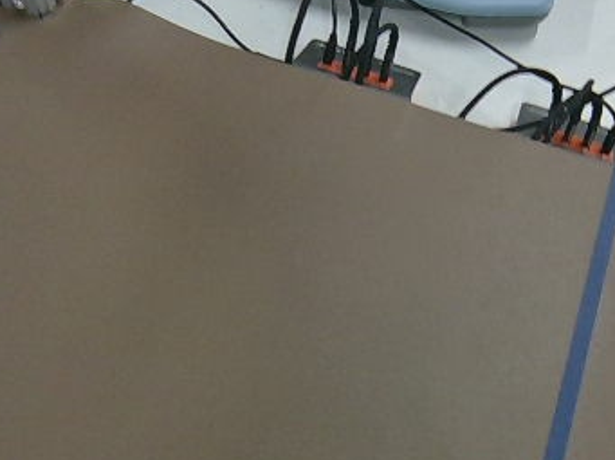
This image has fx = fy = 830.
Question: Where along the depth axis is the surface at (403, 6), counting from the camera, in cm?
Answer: The depth of the surface at (403, 6) is 69.3 cm.

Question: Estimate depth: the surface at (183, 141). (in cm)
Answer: The surface at (183, 141) is at a depth of 50.1 cm.

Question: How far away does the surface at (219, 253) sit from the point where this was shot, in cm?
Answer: The distance between the lens and the surface at (219, 253) is 46.2 cm.

